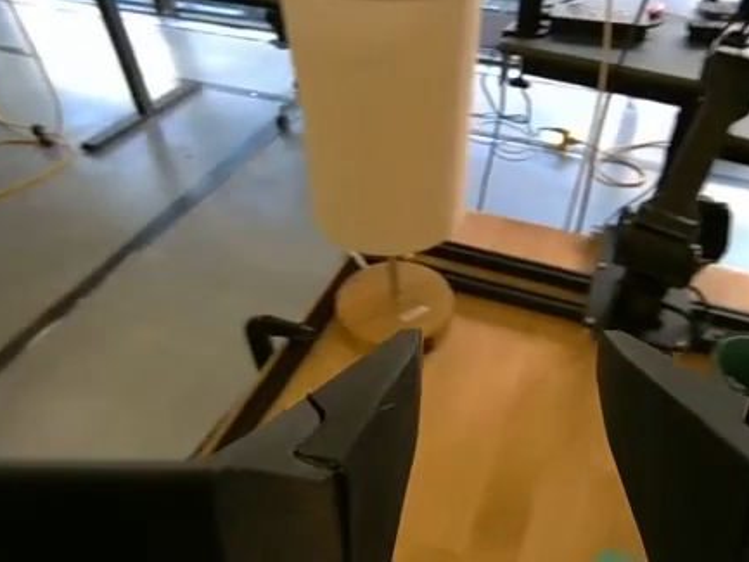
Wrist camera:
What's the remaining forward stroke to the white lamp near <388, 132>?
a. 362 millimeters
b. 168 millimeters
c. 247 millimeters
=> a
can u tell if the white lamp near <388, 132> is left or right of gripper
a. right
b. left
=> b
